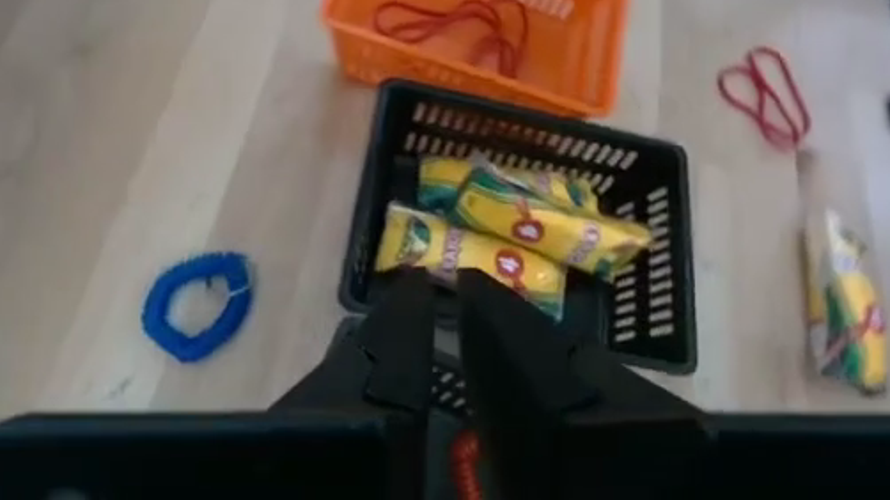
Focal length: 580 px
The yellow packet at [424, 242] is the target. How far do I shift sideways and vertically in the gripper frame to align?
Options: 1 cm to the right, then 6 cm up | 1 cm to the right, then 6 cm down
1 cm to the right, then 6 cm down
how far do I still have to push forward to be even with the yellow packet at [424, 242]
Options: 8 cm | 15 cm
15 cm
